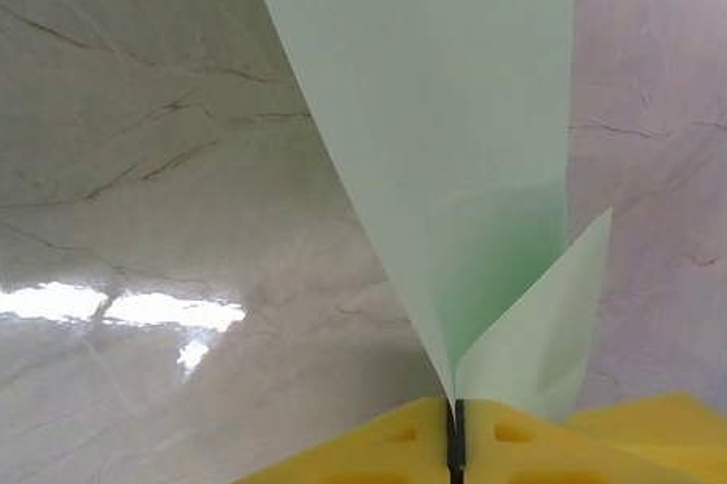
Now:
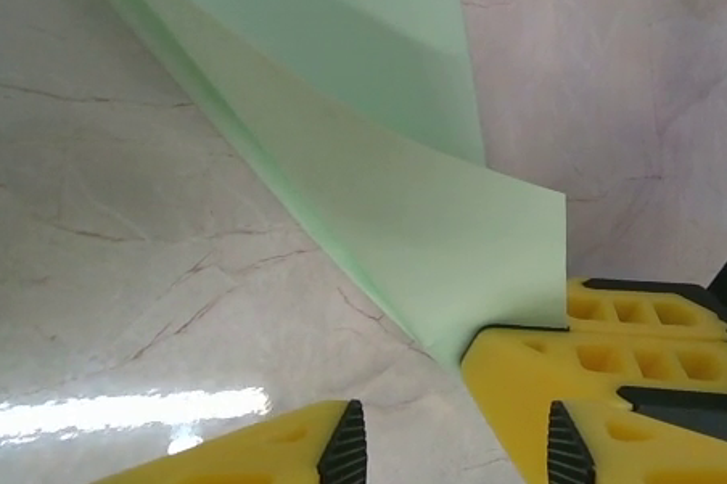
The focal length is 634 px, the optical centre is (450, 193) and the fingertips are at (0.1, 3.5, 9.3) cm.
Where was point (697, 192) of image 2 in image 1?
out of view
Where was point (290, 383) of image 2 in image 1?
[273, 270]
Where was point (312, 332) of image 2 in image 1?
[307, 216]
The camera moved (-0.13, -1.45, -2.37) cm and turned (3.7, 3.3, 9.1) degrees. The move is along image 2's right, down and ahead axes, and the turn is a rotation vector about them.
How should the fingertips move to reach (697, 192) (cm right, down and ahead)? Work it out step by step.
Same point in image 1: out of view, so can't triangulate
Depth by eye ≈ 26.1 cm
Right of the camera = (x - centre x) · depth / focal length = (697 - 450) · 26.1 / 634 = 10.2 cm
Down from the camera = (y - centre y) · depth / focal length = (192 - 193) · 26.1 / 634 = 0.0 cm
Offset = (right, down, depth) - fingertips = (10.2, 0.0, 26.1) - (0.1, 3.5, 9.3) = (10.1, -3.5, 16.8) cm
Between the fingers? no
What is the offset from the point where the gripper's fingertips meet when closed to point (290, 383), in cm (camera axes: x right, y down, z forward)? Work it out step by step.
Same point in image 1: (273, 270)
Lens distortion: small
Without the rotation = (273, 270) rotated by (-3.7, -3.3, -9.1) degrees = (249, 344)
Shift in x = 249 - 290 = -41 px
Pixels from centre = 249 - 450 = -201 px
Depth = (focal length · move right - pixels from centre · move ahead) / shift = (634 · (-0.13) - (-201) · (-2.37)) / (-41) = (-82.42 - 476.37) / (-41) = -558.79 / (-41) = 13.6 cm
Right of the camera = (x - centre x) · depth / focal length = (290 - 450) · 13.6 / 634 = -3.4 cm
Down from the camera = (y - centre y) · depth / focal length = (383 - 193) · 13.6 / 634 = 4.1 cm
Offset = (right, down, depth) - fingertips = (-3.4, 4.1, 13.6) - (0.1, 3.5, 9.3) = (-3.5, 0.6, 4.3) cm
Between the fingers? no
